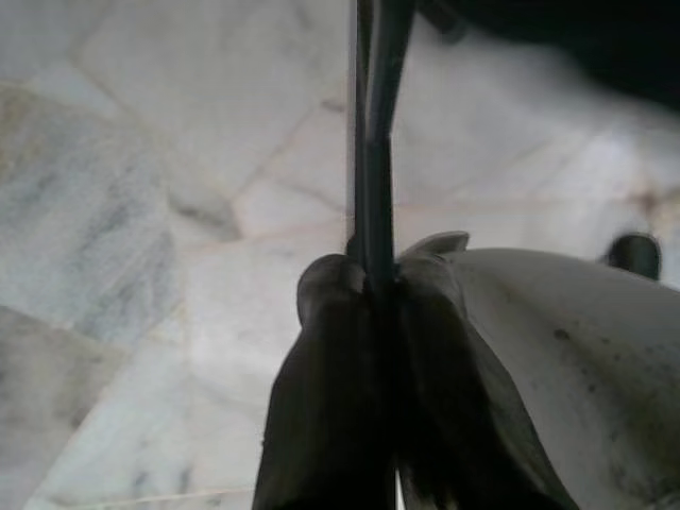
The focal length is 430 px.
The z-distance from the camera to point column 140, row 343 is 636 millimetres.
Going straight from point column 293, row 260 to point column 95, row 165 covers 323 millimetres.
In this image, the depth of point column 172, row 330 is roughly 633 millimetres.
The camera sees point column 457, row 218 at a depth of 597 millimetres.
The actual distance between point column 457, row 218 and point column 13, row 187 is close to 653 millimetres.
